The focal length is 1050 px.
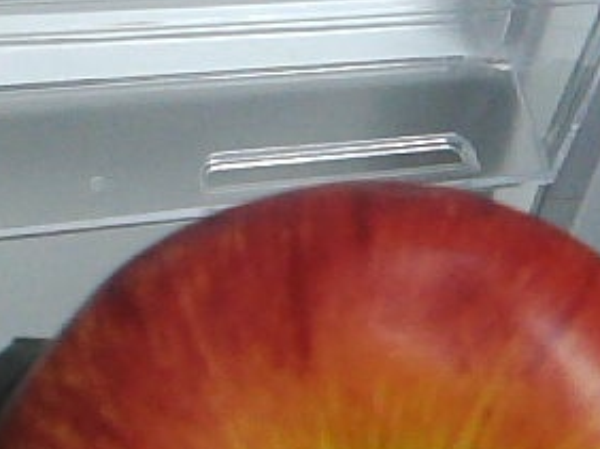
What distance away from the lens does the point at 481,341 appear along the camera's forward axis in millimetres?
87

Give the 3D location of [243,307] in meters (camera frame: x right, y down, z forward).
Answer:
(-0.005, 0.007, 0.089)

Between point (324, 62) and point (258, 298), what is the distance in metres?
0.25

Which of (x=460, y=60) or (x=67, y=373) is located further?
(x=460, y=60)

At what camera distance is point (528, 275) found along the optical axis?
0.09m

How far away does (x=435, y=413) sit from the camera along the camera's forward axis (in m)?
0.09

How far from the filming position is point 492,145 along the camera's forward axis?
0.31m

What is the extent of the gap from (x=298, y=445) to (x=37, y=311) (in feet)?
1.23

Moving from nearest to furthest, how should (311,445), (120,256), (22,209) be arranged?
(311,445) → (22,209) → (120,256)

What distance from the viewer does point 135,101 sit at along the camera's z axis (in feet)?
1.03

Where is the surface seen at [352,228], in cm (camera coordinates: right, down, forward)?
(0.5, 0.0, 9.3)

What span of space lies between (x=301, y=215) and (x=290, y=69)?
0.24 m

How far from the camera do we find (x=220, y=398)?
0.09m

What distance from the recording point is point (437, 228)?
93 millimetres

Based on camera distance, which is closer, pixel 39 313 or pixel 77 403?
pixel 77 403

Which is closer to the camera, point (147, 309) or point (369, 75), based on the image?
point (147, 309)

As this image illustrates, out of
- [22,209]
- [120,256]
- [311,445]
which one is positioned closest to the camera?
[311,445]

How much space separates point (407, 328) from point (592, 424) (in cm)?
1.7

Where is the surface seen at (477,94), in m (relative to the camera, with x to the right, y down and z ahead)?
(0.056, -0.041, 0.326)

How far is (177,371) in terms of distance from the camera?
88 millimetres

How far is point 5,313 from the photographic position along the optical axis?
44.1 centimetres
